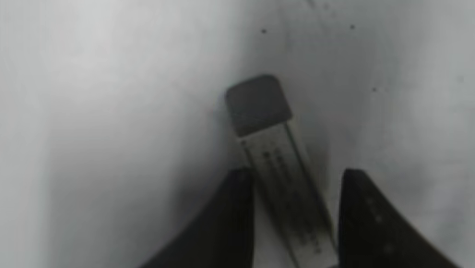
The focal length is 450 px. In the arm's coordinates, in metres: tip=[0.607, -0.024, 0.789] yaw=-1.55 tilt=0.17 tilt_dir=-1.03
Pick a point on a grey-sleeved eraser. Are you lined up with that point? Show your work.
Grey-sleeved eraser: pixel (282, 186)
Where the gripper would land: (292, 199)
Gap right in the image ≈ -0.003 m
Gap up in the image ≈ 0.004 m
Image right, in the arm's axes = (cos(yaw), sin(yaw)) = (cos(-1.55), sin(-1.55)) = (0.021, -1.000)
Image up, in the arm's axes = (-sin(yaw), cos(yaw)) = (1.000, 0.021)
Move = gap right · image right + gap up · image up = -0.003 · (0.021, -1.000) + 0.004 · (1.000, 0.021) = (0.004, 0.003) m
Target = tip + move = (0.607, -0.024) + (0.004, 0.003) = (0.611, -0.021) m
Length of the move = √(0.004² + 0.003²) = 0.005 m
Lined up (within 0.02 m)? 0.005 < 0.02, so yes
